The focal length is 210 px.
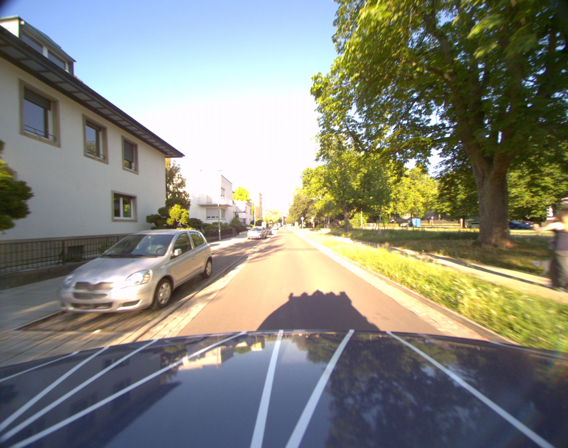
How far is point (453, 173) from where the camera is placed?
1236cm

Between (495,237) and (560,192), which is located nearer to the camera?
(495,237)

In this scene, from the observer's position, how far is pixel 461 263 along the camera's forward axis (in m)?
7.89

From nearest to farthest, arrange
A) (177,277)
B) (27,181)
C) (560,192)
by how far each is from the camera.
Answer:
(177,277), (27,181), (560,192)

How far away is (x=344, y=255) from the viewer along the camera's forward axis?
10742 mm

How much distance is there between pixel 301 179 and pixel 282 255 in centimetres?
2220

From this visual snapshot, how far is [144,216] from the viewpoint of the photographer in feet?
46.7

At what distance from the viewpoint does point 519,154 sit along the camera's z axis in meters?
8.26

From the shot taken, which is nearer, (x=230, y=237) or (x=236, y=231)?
(x=230, y=237)

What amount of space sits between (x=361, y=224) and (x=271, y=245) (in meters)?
44.3

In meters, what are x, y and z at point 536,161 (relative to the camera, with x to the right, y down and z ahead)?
(13.31, -3.29, 11.28)

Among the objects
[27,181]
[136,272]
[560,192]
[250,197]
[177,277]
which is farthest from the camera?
[250,197]

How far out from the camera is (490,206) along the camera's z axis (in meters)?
8.47

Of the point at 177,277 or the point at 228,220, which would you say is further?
the point at 228,220

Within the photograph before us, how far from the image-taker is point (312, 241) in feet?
67.9

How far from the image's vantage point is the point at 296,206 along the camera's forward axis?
60.4 meters

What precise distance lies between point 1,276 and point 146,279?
18.3 feet

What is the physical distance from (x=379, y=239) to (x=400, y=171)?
16.3 feet

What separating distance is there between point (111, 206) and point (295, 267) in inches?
428

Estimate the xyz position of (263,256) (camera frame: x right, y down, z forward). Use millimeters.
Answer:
(-1182, 1800, 11644)

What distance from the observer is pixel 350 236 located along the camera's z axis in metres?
21.6

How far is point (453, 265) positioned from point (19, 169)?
52.9 feet

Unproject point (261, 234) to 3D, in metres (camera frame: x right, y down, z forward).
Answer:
(-2.59, 1.17, 23.12)
